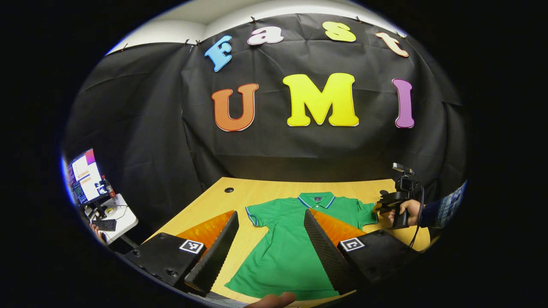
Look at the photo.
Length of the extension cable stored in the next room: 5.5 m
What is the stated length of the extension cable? 5.5 m
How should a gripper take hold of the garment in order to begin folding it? Gently pinch a sleeve or hem.
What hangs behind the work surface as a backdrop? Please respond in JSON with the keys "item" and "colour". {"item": "curtain", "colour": "black"}
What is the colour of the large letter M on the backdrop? Yellow
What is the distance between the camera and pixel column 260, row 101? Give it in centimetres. 63.1
